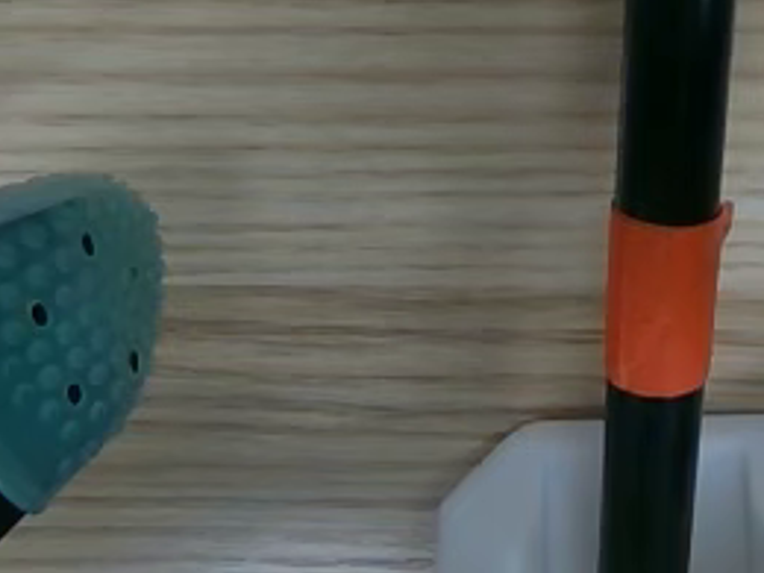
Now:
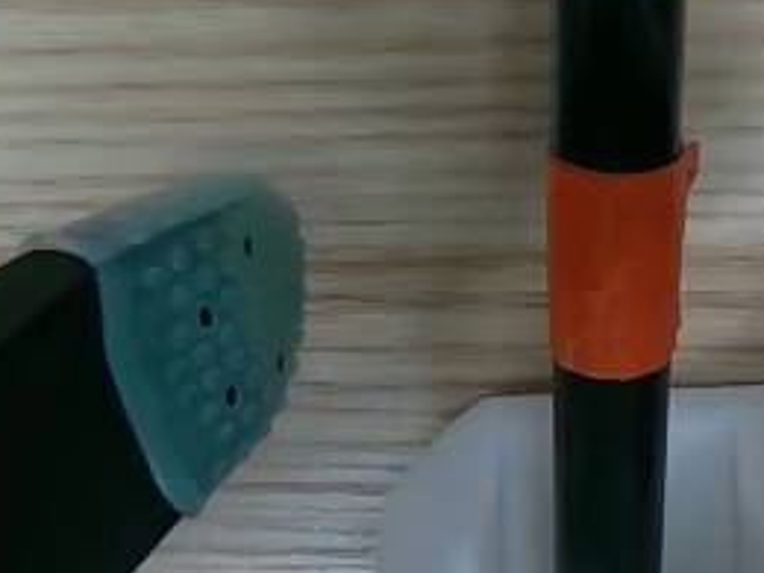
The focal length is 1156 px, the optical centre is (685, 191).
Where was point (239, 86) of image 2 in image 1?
[335, 149]
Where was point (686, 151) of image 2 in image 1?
[723, 210]
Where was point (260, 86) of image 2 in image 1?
[353, 149]
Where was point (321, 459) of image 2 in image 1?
[378, 477]
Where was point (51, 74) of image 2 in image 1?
[175, 136]
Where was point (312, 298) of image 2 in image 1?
[383, 332]
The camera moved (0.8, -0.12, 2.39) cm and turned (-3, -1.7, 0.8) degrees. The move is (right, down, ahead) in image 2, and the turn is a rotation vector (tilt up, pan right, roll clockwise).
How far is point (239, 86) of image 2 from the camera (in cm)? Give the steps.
Match in image 1: (335, 149)
Lens distortion: small
Without the rotation = (335, 149) rotated by (3, 1.7, -0.8) degrees = (370, 93)
Shift in x = 370 − 239 = 131 px
Pixels from centre = 370 − 685 = -315 px
Depth = (focal length × move right − pixels from centre × move ahead) ÷ shift = (1156 × 0.8 − (-315) × 2.39) ÷ 131 = (924.8 − (-752.85)) ÷ 131 = 1677.65 ÷ 131 = 12.8 cm
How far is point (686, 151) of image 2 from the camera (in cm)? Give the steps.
Match in image 1: (723, 210)
Lens distortion: small
Without the rotation = (723, 210) rotated by (3, 1.7, -0.8) degrees = (757, 149)
Shift in x = 757 − 686 = 71 px
Pixels from centre = 757 − 685 = 72 px
Depth = (focal length × move right − pixels from centre × move ahead) ÷ shift = (1156 × 0.8 − 72 × 2.39) ÷ 71 = (924.8 − 172.08) ÷ 71 = 752.72 ÷ 71 = 10.6 cm
